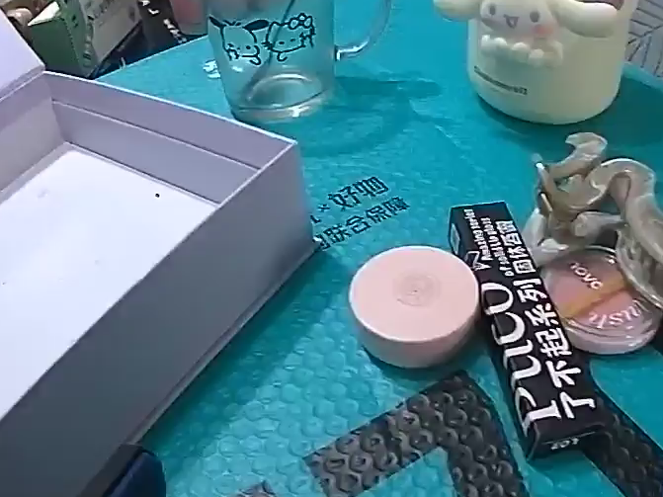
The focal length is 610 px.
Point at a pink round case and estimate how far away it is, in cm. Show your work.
Pixel: (414, 304)
Edges: (349, 307), (477, 307)
Span in the image = 477 - 349 = 128 px
Physical span ≈ 4.8 cm
Distance from the camera = focal length · physical span / span in the image = 610 · 4.8 / 128 = 22.9 cm
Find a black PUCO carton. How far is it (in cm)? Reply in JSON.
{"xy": [526, 329], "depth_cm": 22.0}
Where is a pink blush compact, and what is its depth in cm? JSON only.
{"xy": [610, 304], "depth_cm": 23.6}
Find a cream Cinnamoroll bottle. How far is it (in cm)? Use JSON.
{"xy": [550, 3], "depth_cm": 27.2}
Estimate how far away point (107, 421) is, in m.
0.19
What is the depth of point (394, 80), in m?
0.39
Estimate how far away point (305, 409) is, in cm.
22.1
